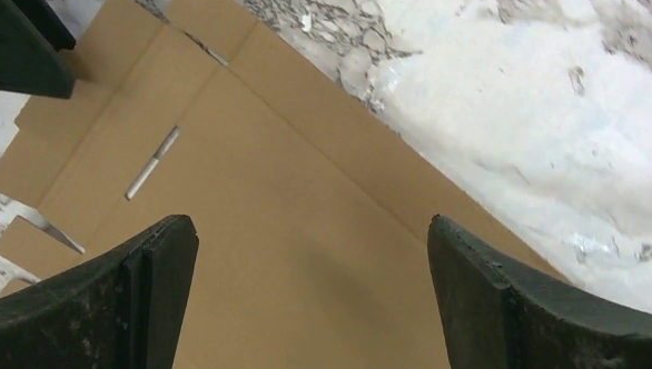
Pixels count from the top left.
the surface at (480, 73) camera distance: 21.8 centimetres
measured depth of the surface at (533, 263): 21.4 centimetres
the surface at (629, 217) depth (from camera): 20.6 centimetres
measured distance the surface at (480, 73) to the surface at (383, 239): 8.9 centimetres
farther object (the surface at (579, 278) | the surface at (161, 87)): the surface at (161, 87)
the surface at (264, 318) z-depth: 24.5 centimetres
